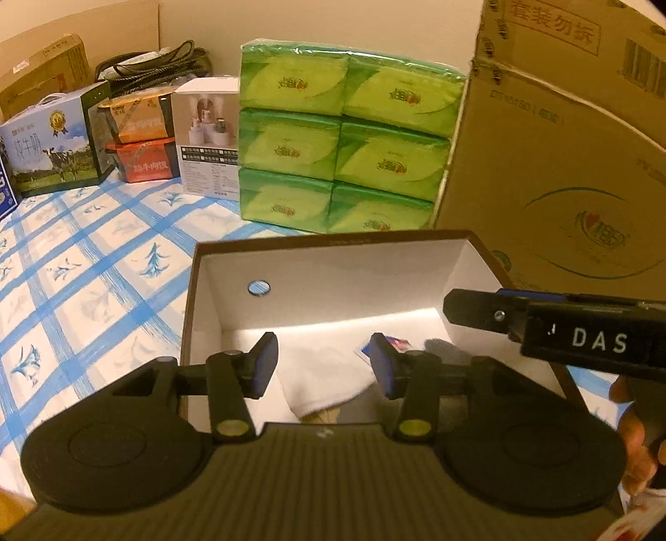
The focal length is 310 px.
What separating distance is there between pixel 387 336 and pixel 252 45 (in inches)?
14.43

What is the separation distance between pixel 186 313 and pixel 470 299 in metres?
0.165

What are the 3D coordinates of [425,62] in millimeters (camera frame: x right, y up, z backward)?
(115, 231, -289)

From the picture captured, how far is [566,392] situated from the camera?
0.155 meters

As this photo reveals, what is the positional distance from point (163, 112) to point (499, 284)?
0.541m

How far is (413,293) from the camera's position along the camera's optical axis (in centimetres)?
31.3

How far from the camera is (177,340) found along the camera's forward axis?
287 mm

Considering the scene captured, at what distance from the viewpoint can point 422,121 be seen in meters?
0.312

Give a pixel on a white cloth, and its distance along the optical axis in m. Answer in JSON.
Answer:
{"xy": [321, 383], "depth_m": 0.265}

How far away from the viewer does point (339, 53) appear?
11.36 inches

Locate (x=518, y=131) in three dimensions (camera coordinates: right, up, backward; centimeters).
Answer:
(19.5, 13.3, -24.8)

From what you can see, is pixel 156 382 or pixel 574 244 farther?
pixel 574 244

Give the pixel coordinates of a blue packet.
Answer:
(366, 350)

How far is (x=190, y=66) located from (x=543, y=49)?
4.081ft

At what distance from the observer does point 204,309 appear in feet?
0.729

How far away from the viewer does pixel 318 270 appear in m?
0.264

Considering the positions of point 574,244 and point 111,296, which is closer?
point 574,244

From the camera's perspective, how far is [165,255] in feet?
1.224

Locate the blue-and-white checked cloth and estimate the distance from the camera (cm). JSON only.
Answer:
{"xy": [83, 291], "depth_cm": 31.2}

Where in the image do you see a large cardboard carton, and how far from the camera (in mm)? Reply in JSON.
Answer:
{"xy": [562, 167], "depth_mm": 235}

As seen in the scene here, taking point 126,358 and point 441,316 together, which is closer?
point 126,358
